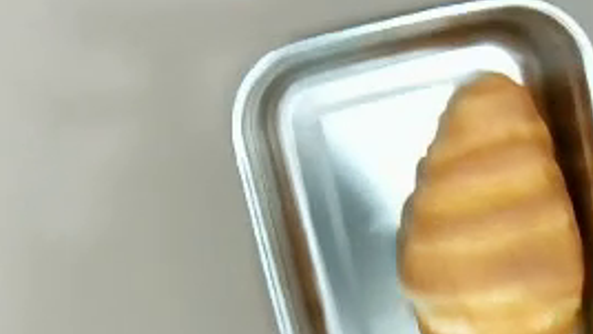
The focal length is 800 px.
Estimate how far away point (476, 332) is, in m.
0.288
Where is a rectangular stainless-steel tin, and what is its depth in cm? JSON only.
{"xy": [341, 107], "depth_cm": 31.8}
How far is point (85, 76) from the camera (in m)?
0.322
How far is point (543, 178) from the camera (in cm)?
28.7
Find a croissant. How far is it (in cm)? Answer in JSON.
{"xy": [490, 237], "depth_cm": 28.6}
